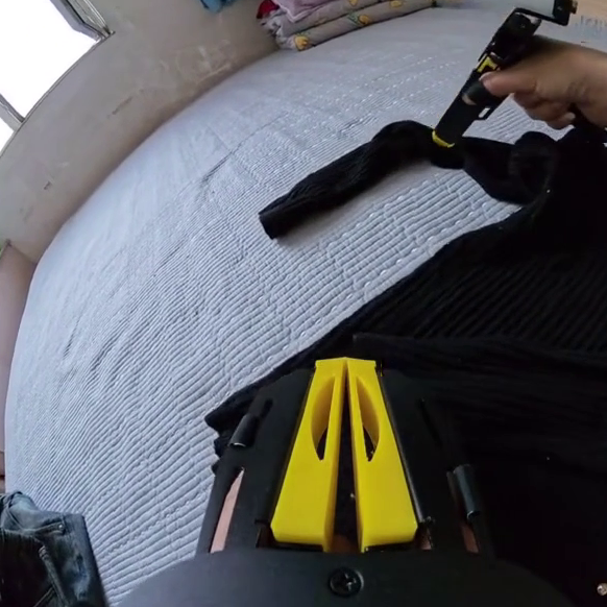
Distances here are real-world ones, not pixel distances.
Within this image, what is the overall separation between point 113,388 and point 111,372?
1.06 inches

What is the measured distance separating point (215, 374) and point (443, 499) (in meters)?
0.233

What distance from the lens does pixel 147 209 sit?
594 millimetres

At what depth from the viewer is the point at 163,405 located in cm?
27.2

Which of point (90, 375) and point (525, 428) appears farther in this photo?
point (90, 375)

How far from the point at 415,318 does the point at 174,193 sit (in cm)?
54.9

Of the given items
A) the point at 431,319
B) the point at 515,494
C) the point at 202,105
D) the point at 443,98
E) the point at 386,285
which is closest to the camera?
the point at 515,494

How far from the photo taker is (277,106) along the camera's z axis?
57.3 cm

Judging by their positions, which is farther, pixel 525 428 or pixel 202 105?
pixel 202 105

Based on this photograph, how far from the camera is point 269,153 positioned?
445mm

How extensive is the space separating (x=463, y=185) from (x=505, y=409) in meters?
0.217

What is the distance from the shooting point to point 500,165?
0.222m

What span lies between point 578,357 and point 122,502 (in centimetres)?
41.8

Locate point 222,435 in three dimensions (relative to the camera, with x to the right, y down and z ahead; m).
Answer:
(-0.067, 0.101, 0.214)

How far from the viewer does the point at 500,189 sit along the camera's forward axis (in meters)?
0.216

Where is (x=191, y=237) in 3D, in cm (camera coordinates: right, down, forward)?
(-16.3, -9.8, 41.4)

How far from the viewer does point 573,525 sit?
0.075m

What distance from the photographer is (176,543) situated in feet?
0.619

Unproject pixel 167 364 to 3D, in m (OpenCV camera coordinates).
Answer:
(-0.149, 0.060, 0.299)

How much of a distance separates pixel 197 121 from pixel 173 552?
3.475 feet

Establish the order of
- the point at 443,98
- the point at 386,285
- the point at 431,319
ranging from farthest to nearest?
1. the point at 443,98
2. the point at 386,285
3. the point at 431,319

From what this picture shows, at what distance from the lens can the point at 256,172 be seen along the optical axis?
42.8cm

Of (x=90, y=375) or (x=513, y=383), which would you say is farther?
(x=90, y=375)
